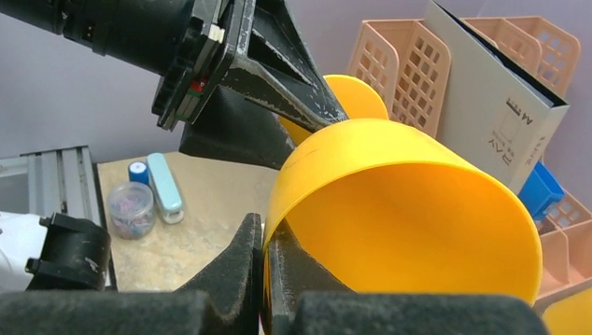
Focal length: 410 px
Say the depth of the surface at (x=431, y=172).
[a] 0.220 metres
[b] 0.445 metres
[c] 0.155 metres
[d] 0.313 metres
c
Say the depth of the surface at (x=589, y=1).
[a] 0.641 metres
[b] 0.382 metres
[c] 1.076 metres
a
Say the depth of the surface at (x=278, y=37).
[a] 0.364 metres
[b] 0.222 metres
b
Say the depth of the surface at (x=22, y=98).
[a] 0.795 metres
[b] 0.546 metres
b
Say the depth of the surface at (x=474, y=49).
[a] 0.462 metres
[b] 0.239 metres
a
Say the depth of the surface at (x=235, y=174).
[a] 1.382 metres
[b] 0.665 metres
b
